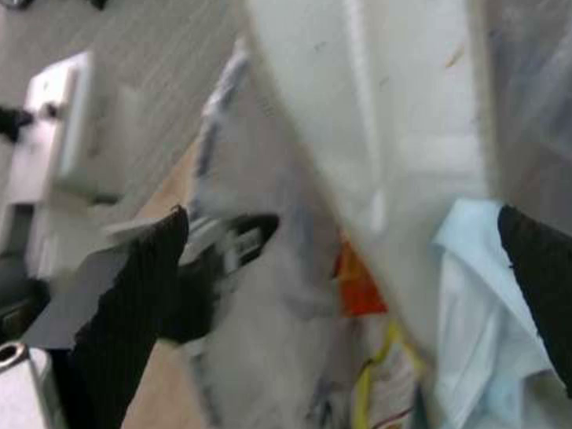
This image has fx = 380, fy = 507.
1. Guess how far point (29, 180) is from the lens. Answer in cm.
About 13.4 centimeters
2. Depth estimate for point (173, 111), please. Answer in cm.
About 88.4 centimeters
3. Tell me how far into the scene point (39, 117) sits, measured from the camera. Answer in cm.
About 13.3 centimeters
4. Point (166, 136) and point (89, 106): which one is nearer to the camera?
Point (89, 106)
